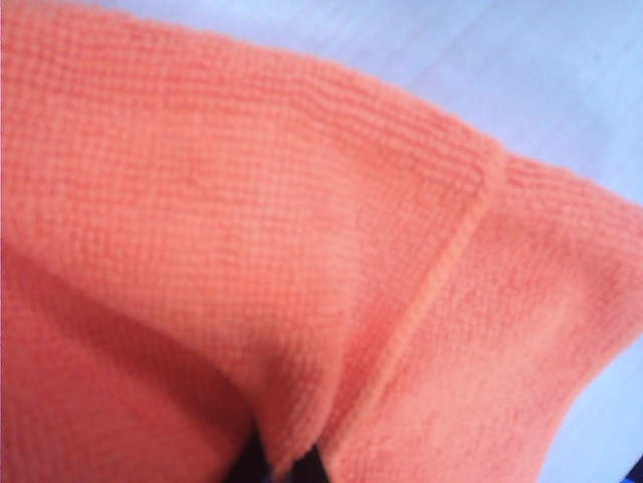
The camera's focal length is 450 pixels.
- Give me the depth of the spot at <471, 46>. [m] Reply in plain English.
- Looks like 0.099 metres.
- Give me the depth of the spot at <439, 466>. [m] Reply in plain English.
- Looks like 0.112 metres.
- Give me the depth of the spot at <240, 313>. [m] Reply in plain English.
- Looks like 0.082 metres.
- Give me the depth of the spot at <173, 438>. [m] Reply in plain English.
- Looks like 0.085 metres.
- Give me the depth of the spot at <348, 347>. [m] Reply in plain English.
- Looks like 0.096 metres.
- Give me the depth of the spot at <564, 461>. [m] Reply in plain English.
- Looks like 0.125 metres.
